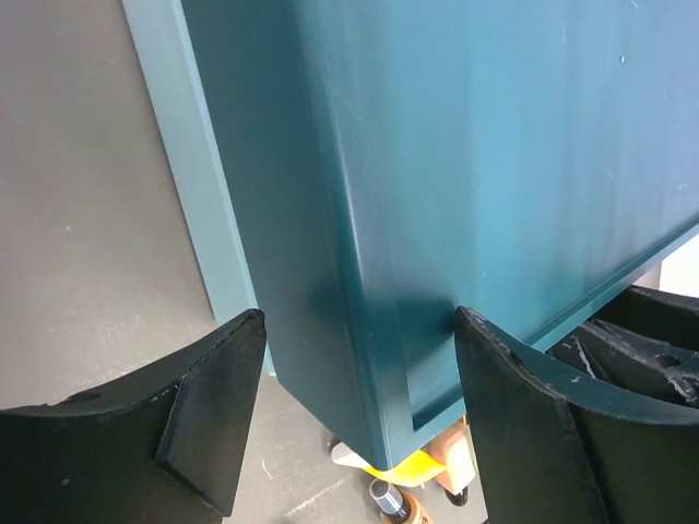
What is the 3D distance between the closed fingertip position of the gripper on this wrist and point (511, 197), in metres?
0.072

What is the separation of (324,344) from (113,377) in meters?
0.157

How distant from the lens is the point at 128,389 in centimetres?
8.0

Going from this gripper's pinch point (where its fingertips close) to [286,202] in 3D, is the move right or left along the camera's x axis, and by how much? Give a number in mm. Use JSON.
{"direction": "left", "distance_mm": 23}

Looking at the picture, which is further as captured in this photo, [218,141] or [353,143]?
[218,141]

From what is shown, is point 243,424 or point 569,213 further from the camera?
point 569,213

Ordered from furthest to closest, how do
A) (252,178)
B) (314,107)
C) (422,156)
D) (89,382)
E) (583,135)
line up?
(89,382) → (583,135) → (252,178) → (422,156) → (314,107)

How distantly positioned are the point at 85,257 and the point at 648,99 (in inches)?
11.66

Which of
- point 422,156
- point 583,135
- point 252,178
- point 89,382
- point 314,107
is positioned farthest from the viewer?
point 89,382

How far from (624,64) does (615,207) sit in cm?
6.6

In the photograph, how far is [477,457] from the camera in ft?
0.391

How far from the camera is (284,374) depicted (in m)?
0.187

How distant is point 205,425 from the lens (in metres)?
0.094

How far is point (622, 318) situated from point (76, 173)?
0.302 meters

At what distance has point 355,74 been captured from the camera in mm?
109

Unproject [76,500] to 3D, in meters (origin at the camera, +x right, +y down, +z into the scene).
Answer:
(-0.038, 0.032, 0.057)

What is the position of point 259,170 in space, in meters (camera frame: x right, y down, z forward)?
(-0.032, -0.031, 0.143)

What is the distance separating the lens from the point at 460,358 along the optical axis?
139 mm

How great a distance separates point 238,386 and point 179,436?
3.7 centimetres

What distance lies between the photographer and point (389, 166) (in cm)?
12.1

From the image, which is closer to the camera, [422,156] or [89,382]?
[422,156]

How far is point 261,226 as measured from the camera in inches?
6.14

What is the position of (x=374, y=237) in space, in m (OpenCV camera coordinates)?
(0.005, -0.007, 0.122)

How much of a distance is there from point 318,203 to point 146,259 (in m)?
0.155

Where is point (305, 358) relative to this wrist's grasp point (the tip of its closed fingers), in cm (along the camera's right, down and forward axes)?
(-2.0, 1.7, 1.2)

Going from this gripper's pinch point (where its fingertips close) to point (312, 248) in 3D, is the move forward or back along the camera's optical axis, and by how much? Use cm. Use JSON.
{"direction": "back", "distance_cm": 2.0}

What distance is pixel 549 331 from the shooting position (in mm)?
186
